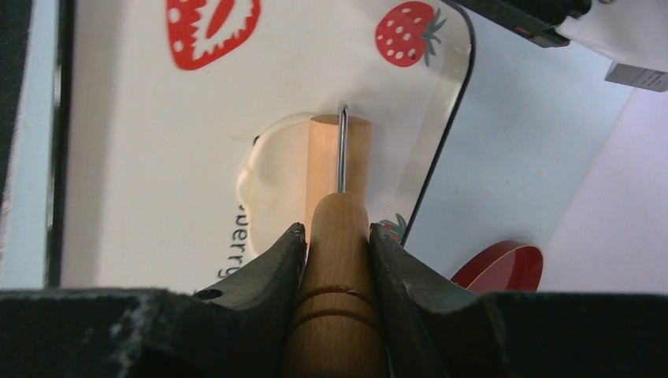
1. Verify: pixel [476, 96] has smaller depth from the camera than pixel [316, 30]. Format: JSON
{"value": false}
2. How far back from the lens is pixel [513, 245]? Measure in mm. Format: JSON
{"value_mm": 473}
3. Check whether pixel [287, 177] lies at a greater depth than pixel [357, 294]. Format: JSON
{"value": true}
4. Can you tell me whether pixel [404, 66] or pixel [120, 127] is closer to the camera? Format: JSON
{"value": "pixel [120, 127]"}
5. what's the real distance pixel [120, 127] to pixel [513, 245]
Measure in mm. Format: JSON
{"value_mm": 482}
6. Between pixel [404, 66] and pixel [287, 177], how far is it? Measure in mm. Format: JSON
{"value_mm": 119}
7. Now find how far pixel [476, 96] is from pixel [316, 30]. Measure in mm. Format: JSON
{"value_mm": 181}
